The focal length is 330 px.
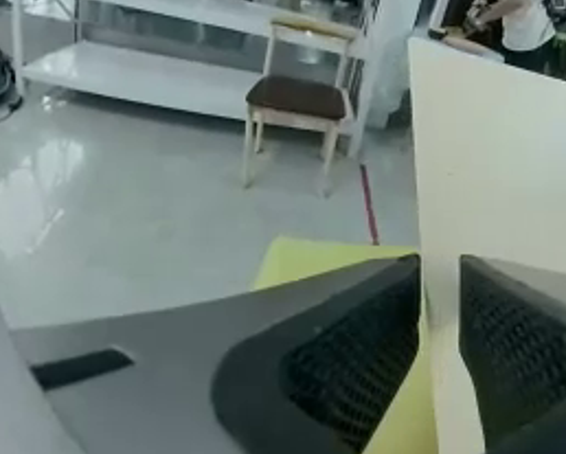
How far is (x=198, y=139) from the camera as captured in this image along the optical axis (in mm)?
1791

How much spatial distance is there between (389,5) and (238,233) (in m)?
1.45

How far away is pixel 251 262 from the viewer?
1.27 m

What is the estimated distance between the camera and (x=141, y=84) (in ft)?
6.00

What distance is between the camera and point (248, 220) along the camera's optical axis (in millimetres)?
1420

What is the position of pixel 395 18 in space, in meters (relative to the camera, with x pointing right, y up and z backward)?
(0.577, 1.184, -1.595)

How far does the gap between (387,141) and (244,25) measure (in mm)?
1115

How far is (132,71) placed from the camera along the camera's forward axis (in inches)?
75.88

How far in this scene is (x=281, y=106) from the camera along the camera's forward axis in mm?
1287

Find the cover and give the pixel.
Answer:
[549, 167]

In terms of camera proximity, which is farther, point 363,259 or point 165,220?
point 165,220

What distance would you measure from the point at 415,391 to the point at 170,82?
2.04 m

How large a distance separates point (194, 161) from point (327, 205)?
0.66 metres

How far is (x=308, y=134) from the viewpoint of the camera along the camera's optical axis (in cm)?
195.9

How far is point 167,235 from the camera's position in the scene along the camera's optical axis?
1326 mm

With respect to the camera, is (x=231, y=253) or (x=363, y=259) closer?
(x=363, y=259)

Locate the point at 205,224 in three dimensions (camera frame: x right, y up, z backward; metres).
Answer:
(-0.292, 0.002, -1.384)

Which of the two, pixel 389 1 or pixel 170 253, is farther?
pixel 389 1
